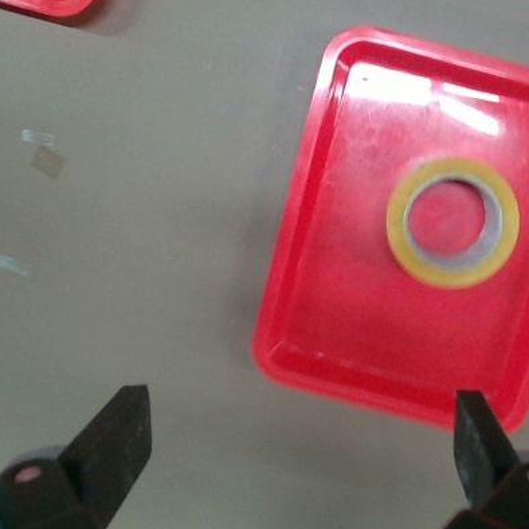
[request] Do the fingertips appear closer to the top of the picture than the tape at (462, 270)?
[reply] No.
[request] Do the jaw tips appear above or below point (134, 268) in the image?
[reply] Below.
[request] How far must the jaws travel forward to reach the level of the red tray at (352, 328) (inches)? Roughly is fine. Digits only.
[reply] 13
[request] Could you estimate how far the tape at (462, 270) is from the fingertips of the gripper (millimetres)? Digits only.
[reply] 307
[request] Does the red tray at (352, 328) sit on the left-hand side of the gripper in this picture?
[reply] No.
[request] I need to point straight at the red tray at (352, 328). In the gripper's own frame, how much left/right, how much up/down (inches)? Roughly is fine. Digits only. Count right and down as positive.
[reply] [1, 4]
